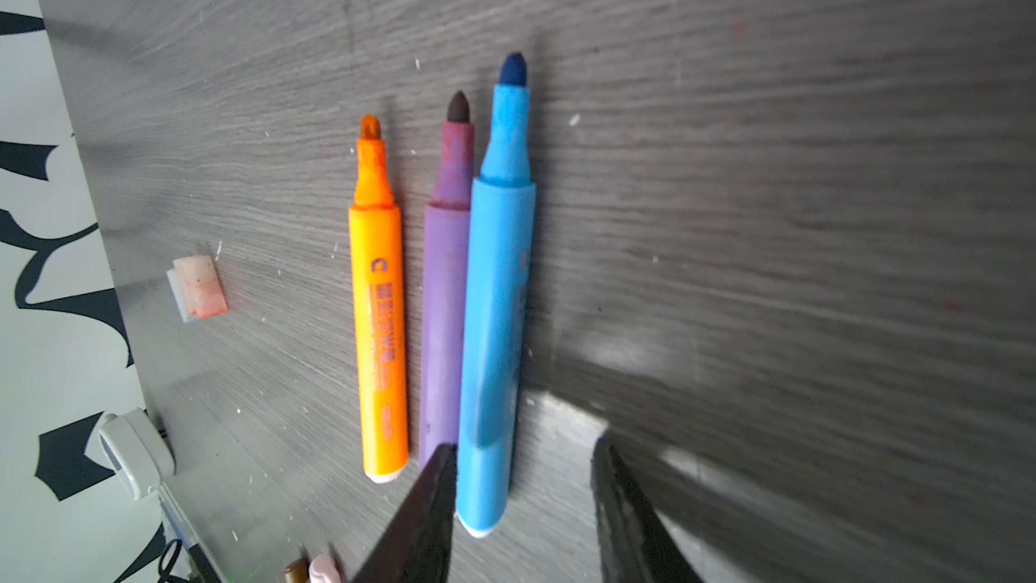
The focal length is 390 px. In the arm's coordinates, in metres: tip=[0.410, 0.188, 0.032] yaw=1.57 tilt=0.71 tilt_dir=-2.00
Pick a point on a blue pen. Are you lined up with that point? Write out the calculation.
Blue pen: at (503, 191)
Going straight down, the gripper lands at: (554, 432)
Gap right in the picture ≈ -0.004 m
Gap up in the picture ≈ 0.062 m
Picture right, in the arm's axes = (cos(yaw), sin(yaw)) = (cos(1.57), sin(1.57)) = (0.001, 1.000)
Picture up, in the arm's axes = (-sin(yaw), cos(yaw)) = (-1.000, 0.001)
Move = gap right · picture right + gap up · picture up = -0.004 · (0.001, 1.000) + 0.062 · (-1.000, 0.001) = (-0.062, -0.004) m
Target = tip + move = (0.410, 0.188) + (-0.062, -0.004) = (0.348, 0.184) m
Distance to move = √((-0.062)² + (-0.004)²) = 0.062 m
Lined up (within 0.02 m)? 0.062 ≥ 0.02, so no
